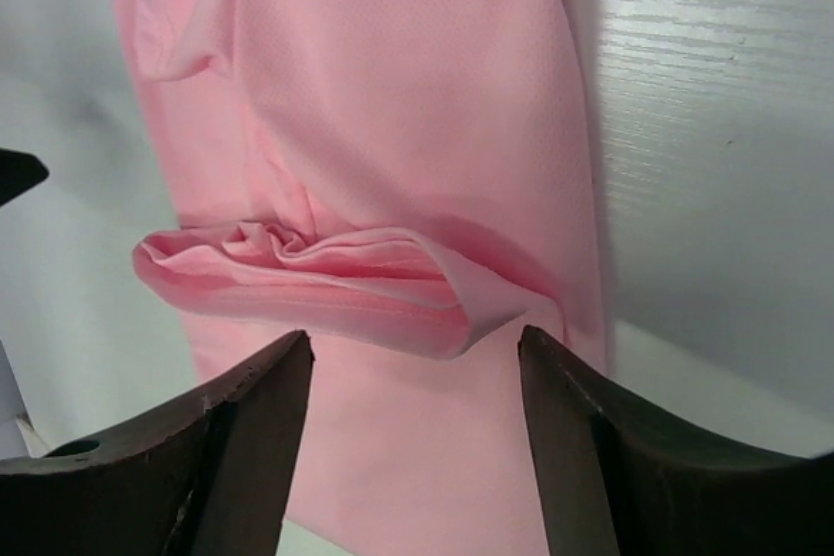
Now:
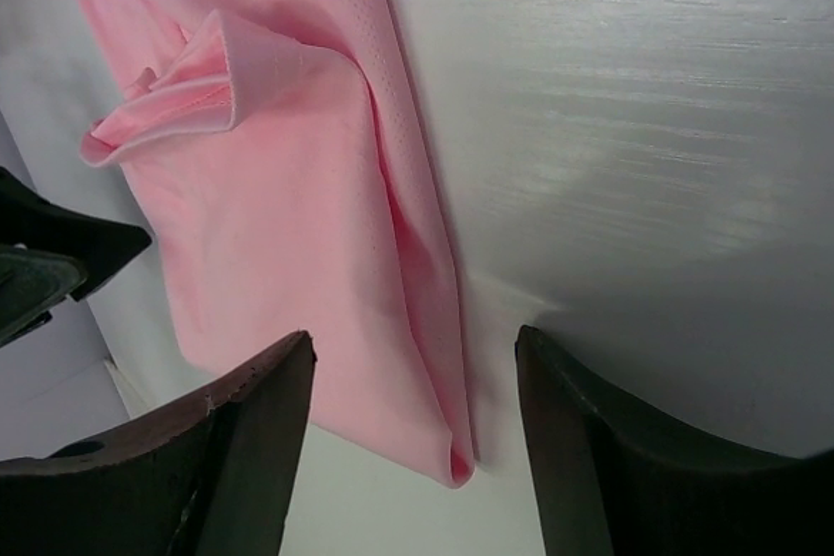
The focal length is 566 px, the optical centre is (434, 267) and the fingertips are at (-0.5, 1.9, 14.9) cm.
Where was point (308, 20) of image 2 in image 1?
[494, 247]
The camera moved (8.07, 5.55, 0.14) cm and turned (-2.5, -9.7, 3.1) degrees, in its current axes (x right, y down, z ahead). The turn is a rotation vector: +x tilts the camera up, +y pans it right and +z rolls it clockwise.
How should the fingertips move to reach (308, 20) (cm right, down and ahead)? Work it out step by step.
In image 1: (494, 247)
Lens distortion: small
Corrected for the turn = (494, 247) rotated by (2.5, 9.7, -3.1) degrees = (592, 215)
Shift in x = 592 − 308 = 284 px
Pixels from centre = 592 − 434 = 158 px
Depth = (focal length × move right − pixels from centre × move ahead) / shift = (566 × 8.07 − 158 × 0.14) / 284 = (4567.62 − 22.12) / 284 = 4545.5 / 284 = 16.0 cm
Right of the camera = (x − centre x) × depth / focal length = (308 − 434) × 16.0 / 566 = -3.6 cm
Down from the camera = (y − centre y) × depth / focal length = (20 − 267) × 16.0 / 566 = -7.0 cm
From the fingertips = (right, down, depth) − fingertips = (-3.6, -7.0, 16.0) − (-0.5, 1.9, 14.9) = (-3.1, -8.9, 1.1) cm
Would the fingertips close on that exact spot? no
